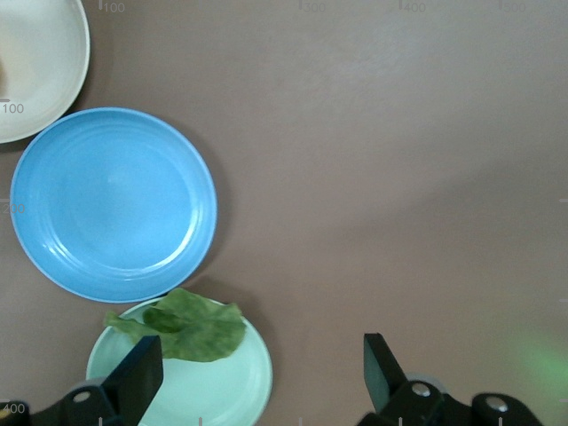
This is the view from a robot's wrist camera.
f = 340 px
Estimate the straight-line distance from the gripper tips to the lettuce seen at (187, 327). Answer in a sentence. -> The lettuce seen at (187, 327) is located 239 millimeters from the end effector's fingertips.
